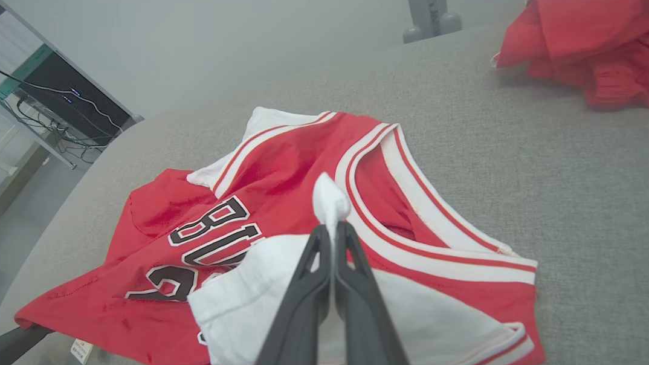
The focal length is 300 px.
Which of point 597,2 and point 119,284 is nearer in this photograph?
point 597,2

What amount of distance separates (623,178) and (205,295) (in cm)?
24.5

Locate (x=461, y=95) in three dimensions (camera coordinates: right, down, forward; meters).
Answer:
(0.120, -0.076, 0.264)

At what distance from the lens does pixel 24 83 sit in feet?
4.082

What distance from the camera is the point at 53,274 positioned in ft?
1.301

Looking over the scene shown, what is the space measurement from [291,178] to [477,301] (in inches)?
6.28

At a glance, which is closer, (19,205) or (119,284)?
(119,284)

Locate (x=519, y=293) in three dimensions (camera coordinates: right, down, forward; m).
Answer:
(0.102, 0.059, 0.149)

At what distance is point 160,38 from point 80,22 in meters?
0.220

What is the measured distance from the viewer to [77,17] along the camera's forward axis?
0.761 metres

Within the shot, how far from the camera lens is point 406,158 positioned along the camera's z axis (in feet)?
0.792

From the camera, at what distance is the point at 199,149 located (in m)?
0.427

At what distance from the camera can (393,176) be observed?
233 millimetres

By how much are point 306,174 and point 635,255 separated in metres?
0.212

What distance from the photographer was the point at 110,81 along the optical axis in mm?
927

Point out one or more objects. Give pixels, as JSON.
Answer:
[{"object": "white sleeve", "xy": [281, 290]}]

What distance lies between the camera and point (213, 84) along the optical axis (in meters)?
0.854

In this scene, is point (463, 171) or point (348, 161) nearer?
point (463, 171)
